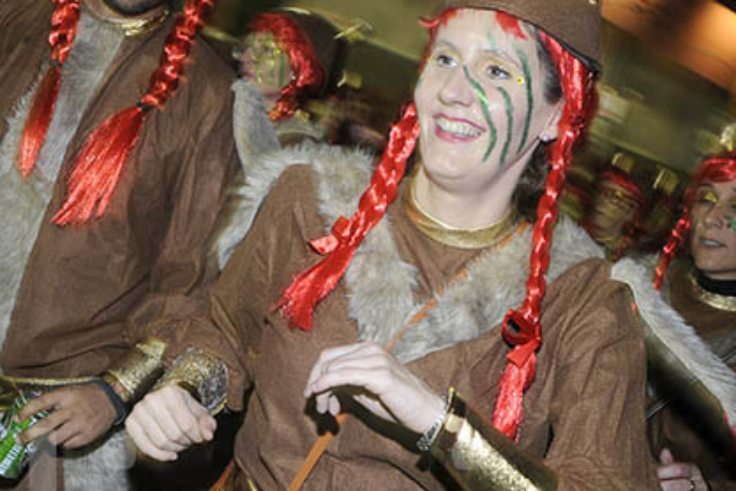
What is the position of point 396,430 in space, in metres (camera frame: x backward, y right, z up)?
(-2.47, 0.05, -0.34)

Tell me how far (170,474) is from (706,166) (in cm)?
284

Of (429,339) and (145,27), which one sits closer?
(429,339)

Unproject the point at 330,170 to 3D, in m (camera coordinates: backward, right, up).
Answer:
(-2.84, -0.08, 0.16)

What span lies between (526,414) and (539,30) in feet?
2.38

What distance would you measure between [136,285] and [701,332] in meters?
1.94

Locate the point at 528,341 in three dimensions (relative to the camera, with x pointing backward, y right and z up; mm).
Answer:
(-2530, 295, -178)

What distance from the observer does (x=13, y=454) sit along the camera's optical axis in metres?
2.96

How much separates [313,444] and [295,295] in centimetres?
29

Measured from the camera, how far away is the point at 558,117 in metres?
2.69

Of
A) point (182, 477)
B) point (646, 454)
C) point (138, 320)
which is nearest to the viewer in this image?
point (646, 454)

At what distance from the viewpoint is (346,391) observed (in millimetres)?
2316

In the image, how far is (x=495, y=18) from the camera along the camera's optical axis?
2.61 meters

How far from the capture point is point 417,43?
486 inches

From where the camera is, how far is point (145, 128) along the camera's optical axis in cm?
342

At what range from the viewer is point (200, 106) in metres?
3.51

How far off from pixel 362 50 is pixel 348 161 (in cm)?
839

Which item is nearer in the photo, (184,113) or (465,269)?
(465,269)

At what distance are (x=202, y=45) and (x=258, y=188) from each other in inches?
35.4

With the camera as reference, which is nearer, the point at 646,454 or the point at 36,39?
the point at 646,454

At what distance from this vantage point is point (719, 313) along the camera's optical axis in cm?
446

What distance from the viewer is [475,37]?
262 cm

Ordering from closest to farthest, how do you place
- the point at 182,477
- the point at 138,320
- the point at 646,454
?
the point at 646,454
the point at 138,320
the point at 182,477
